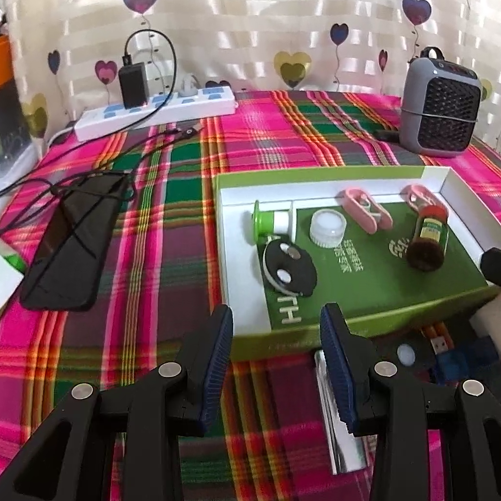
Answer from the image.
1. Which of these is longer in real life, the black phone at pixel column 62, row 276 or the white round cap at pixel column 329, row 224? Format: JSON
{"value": "black phone"}
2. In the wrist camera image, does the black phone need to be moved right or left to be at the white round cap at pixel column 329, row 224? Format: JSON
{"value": "right"}
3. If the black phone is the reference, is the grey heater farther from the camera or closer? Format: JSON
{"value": "farther"}
